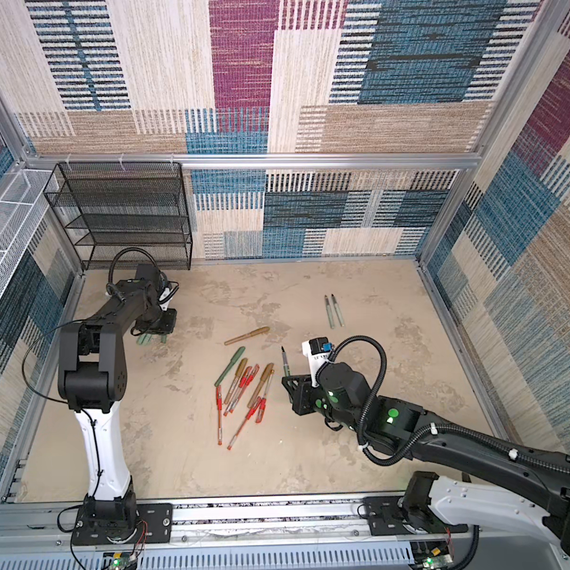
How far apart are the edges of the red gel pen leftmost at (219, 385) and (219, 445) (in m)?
0.145
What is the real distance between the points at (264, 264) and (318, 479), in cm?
67.9
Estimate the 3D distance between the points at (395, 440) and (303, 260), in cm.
79.0
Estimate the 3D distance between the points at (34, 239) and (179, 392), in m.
0.505
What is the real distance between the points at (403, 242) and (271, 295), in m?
0.500
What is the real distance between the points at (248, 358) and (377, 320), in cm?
40.9
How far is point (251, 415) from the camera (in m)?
0.890
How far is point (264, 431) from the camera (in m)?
0.873
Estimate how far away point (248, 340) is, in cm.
102.9
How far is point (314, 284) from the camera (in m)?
1.161
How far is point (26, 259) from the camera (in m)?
0.976
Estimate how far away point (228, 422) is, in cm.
88.5
